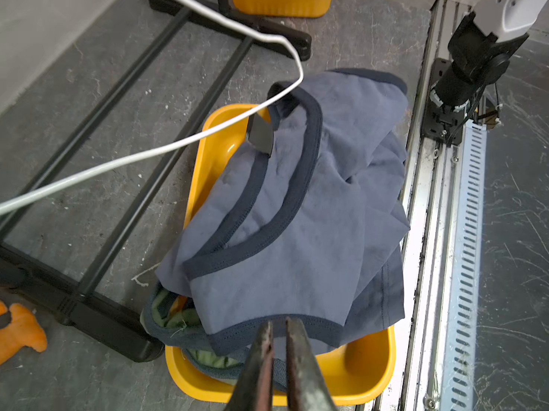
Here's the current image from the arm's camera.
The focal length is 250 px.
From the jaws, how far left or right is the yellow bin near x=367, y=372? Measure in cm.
Right 9.8cm.
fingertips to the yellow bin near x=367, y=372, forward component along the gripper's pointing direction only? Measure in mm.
102mm.
